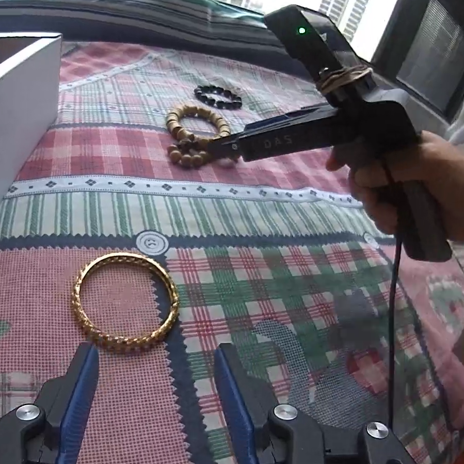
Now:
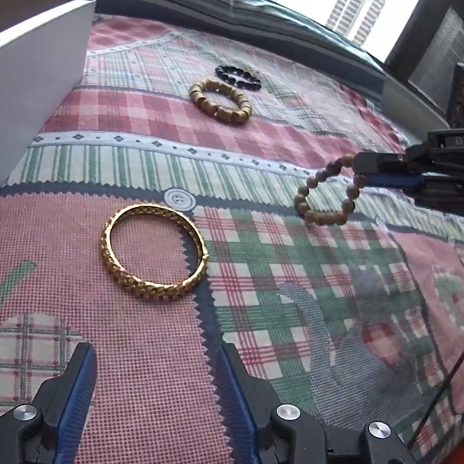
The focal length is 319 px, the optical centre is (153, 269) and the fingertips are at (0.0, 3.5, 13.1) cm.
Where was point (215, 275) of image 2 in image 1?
[188, 321]
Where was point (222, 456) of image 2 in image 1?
out of view
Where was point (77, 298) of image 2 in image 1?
[50, 355]
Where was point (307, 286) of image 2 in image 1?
[286, 321]
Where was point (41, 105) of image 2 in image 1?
[15, 151]
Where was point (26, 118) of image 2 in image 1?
[1, 167]
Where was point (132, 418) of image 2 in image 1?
out of view
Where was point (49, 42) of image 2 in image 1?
[21, 83]
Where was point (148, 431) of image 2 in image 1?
out of view
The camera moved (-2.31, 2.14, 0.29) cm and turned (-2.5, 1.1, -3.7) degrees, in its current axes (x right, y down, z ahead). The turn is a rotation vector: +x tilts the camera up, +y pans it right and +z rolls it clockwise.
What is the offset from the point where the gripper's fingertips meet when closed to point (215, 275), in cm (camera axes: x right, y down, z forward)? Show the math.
Same point in image 1: (188, 321)
Lens distortion: small
With the camera's turn undone = (188, 321) rotated by (2.5, -1.1, 3.7) degrees = (179, 309)
Disparity in x = 179 - 215 = -36 px
Pixels from centre = 179 - 153 = 26 px
Depth = (focal length * move right - pixels from centre * move ahead) / disparity = (319 * (-2.31) - 26 * 0.29) / (-36) = (-736.89 - 7.54) / (-36) = -744.43 / (-36) = 20.7 cm
Right of the camera = (x - centre x) * depth / focal length = (215 - 153) * 20.7 / 319 = 4.0 cm
Down from the camera = (y - centre y) * depth / focal length = (275 - 269) * 20.7 / 319 = 0.4 cm
Offset = (right, down, depth) - fingertips = (4.0, 0.4, 20.7) - (0.0, 3.5, 13.1) = (4.0, -3.1, 7.6) cm
Would the fingertips close on that exact spot? no
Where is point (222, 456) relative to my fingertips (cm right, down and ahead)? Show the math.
Same point in image 1: out of view, so can't triangulate
Depth by eye ≈ 12.9 cm
Right of the camera ≈ 3.2 cm
Down from the camera ≈ 8.8 cm
Offset = (right, down, depth) - fingertips = (3.2, 8.8, 12.9) - (0.0, 3.5, 13.1) = (3.2, 5.3, -0.2) cm
Would the fingertips close on that exact spot? no
